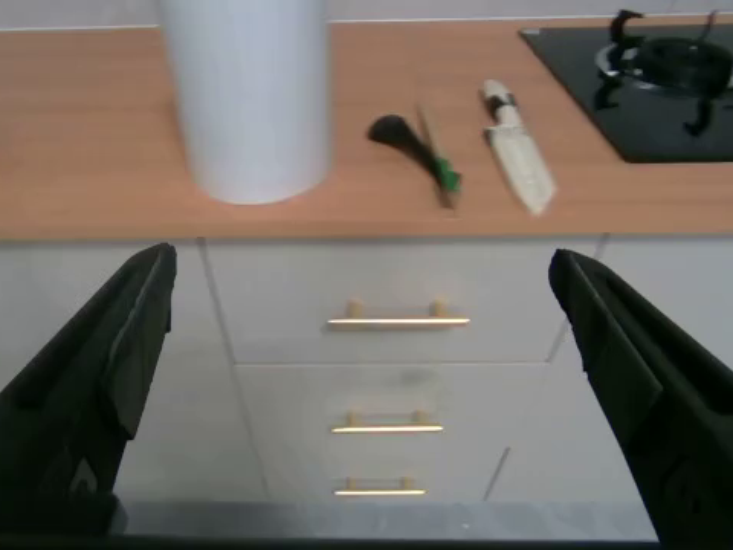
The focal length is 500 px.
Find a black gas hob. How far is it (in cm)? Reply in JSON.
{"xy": [683, 77], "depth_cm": 61.6}
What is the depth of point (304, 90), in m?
0.411
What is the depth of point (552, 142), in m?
0.537
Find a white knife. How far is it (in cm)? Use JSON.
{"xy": [516, 148], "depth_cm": 50.9}
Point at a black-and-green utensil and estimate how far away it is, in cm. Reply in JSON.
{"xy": [419, 150], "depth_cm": 49.9}
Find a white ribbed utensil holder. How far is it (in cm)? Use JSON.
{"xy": [246, 93], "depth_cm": 38.4}
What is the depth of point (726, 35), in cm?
73.2
